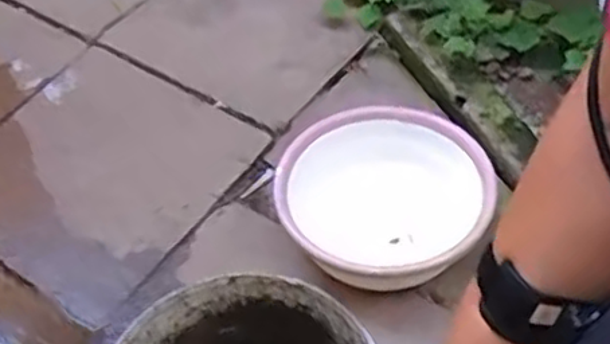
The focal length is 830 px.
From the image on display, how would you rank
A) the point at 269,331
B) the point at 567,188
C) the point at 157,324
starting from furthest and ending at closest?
1. the point at 269,331
2. the point at 157,324
3. the point at 567,188

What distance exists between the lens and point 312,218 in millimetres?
1412

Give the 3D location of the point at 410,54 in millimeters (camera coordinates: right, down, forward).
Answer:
(223, -249, 1788)

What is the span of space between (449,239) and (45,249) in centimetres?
70.7

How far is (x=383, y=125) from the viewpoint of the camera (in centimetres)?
146.9

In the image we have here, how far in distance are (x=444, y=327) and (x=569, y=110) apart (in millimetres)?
936

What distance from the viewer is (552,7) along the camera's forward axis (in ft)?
5.570

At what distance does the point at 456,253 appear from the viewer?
49.53 inches

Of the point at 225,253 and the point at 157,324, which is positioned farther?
the point at 225,253

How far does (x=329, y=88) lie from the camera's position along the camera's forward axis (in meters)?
1.760

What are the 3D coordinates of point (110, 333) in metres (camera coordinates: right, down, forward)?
(-0.307, 0.256, 1.294)

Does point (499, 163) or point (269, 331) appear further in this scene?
point (499, 163)

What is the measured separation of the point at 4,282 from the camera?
1.347 metres

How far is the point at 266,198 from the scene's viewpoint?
1.529 meters

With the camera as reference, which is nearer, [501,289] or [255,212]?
[501,289]

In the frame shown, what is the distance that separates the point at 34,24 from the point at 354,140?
763 mm

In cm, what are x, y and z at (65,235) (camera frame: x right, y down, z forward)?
(-43.5, 11.6, 148.7)

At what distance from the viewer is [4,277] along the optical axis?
1355 mm

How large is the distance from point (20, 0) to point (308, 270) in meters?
0.877

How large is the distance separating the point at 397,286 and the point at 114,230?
1.665 ft

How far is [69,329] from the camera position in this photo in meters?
1.345

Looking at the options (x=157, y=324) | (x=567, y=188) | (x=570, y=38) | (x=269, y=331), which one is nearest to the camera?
(x=567, y=188)

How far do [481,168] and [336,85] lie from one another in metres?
0.442
